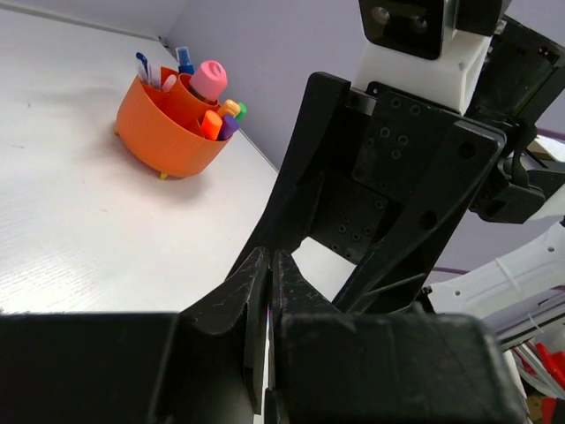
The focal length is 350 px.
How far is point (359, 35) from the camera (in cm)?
69.2
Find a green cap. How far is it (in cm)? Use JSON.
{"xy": [242, 114], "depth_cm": 49.3}
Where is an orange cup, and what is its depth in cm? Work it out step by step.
Pixel: (175, 149)
Opposite edges: (118, 117), (219, 151)
Size in the image = √((219 − 118)² + (151 − 117)²) = 107 px
Physical size ≈ 14.0 cm
Depth = focal length × physical size ÷ size in the image = 350 × 14.0 ÷ 107 = 45.8 cm
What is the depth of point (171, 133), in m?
0.434
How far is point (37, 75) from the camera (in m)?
0.452
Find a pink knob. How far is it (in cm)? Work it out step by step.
Pixel: (208, 81)
Opposite edges: (200, 93), (221, 64)
Size in the image = √((221 − 200)² + (93 − 64)²) = 36 px
Physical size ≈ 4.9 cm
Depth = focal length × physical size ÷ size in the image = 350 × 4.9 ÷ 36 = 47.6 cm
